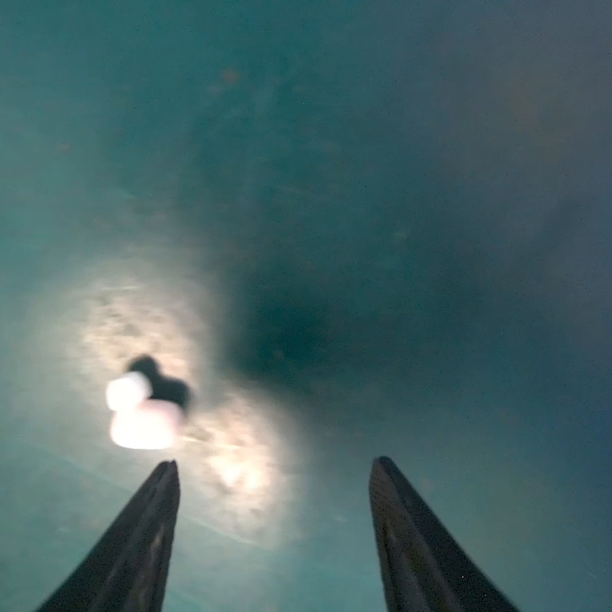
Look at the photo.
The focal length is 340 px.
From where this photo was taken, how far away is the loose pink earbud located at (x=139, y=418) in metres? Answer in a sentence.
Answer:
From the viewpoint of this photo, the loose pink earbud located at (x=139, y=418) is 0.113 m away.
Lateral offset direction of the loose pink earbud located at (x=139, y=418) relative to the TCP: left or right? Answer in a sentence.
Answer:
Horizontally, the loose pink earbud located at (x=139, y=418) is offset from the gripper to the left.
